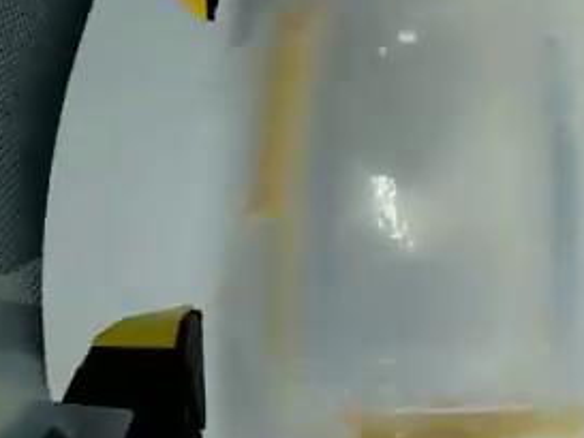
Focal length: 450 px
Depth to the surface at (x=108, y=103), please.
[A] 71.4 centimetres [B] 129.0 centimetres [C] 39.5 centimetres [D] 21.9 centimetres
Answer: D
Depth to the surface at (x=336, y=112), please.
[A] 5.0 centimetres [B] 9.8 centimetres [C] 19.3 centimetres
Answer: C
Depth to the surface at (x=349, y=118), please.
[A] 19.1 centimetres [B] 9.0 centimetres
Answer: A
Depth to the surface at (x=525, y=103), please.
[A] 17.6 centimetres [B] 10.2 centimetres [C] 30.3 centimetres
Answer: A
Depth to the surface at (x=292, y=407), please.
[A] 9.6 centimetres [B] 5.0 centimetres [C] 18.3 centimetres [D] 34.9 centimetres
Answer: C
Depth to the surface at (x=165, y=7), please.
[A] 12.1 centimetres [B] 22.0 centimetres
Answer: B
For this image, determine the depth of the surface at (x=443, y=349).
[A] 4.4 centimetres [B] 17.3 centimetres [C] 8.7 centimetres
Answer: B
